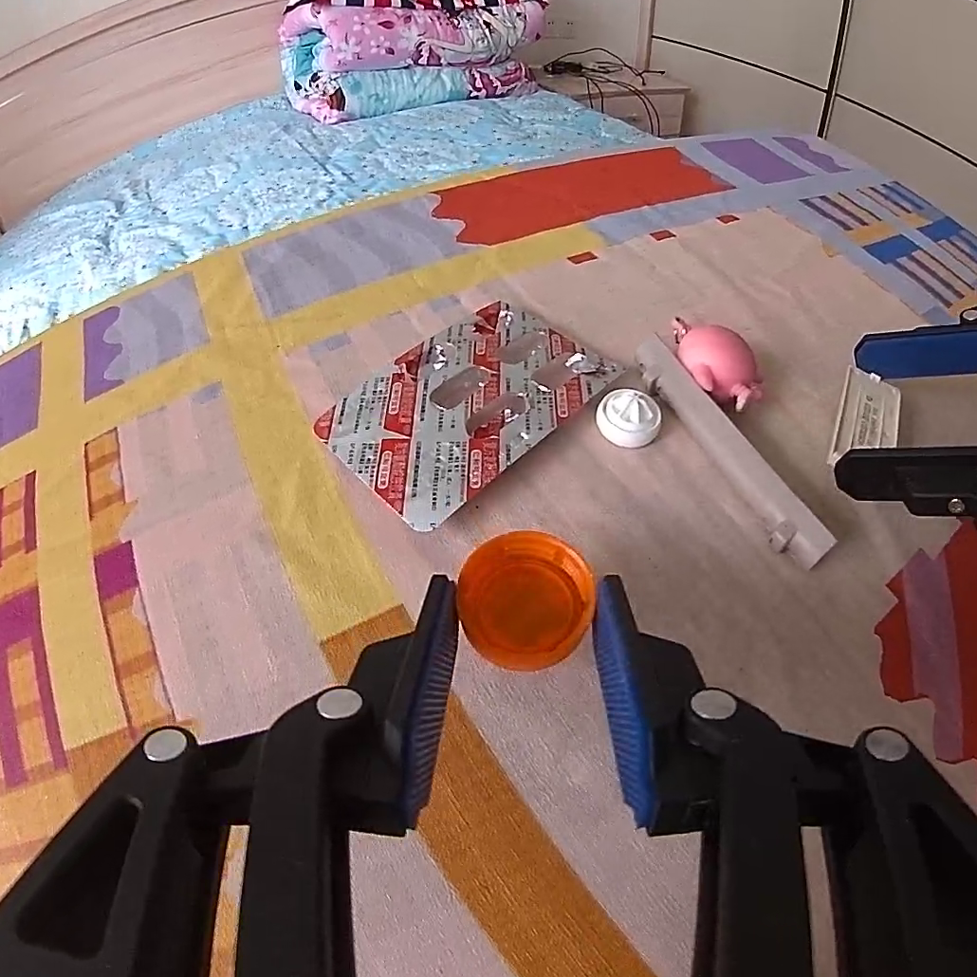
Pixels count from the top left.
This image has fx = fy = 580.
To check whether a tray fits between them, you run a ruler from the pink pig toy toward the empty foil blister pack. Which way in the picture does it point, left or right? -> Left.
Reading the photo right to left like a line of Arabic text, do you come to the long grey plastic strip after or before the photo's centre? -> Before.
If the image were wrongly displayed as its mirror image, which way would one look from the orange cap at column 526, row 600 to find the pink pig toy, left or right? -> Left.
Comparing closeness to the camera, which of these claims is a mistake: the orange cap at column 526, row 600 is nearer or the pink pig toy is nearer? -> The pink pig toy is nearer.
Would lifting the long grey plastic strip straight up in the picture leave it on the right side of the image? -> Yes.
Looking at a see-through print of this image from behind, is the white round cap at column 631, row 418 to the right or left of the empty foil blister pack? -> Left.
